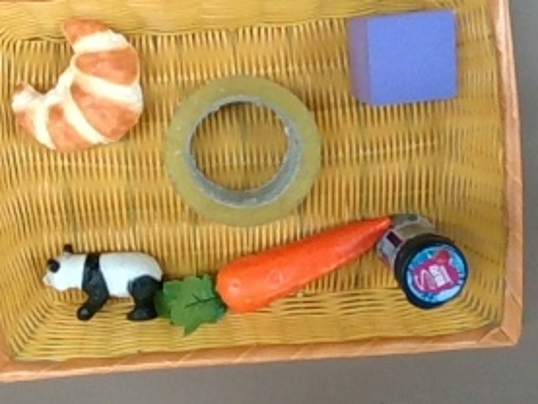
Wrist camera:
Question: If motion from the tape's position to the croissant's position continued one more equal step, would it end up to the left or right of the croissant?
Answer: Left

Question: To stop the tape from being pushed sideways into the croissant, which side of the tape should a stopper go on, right or left, as the camera sees it?
Answer: Left

Question: If you pan a magnifier downward starting at the photo's top edge, which of the croissant or the tape does it pass over first?
Answer: The croissant

Question: If this photo were turned upside down, which would then appear higher in it: the croissant or the tape?
Answer: The tape

Question: Would a sleeve tailored to the tape be too loose on the basket at (436, 158)?
Answer: No

Question: Is the tape more likely than the basket at (436, 158) to fit entirely within the robot hand?
Answer: Yes

